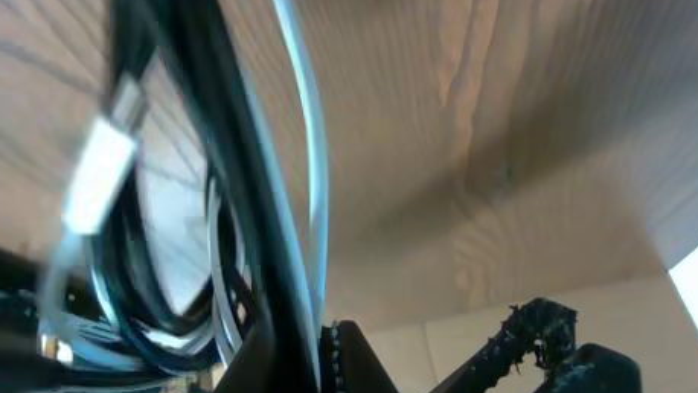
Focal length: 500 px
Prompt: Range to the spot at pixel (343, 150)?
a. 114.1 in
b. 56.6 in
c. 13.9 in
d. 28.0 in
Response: c

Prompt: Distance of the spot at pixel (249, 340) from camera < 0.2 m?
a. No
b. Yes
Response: b

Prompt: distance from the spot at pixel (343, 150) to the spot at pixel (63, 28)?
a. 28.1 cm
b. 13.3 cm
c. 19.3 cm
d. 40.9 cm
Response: c

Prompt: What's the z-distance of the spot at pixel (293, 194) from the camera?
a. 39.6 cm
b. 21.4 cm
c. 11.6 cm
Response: a

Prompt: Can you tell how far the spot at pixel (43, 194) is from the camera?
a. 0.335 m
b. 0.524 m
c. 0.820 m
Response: a

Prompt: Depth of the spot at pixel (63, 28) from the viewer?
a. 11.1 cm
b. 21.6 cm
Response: b

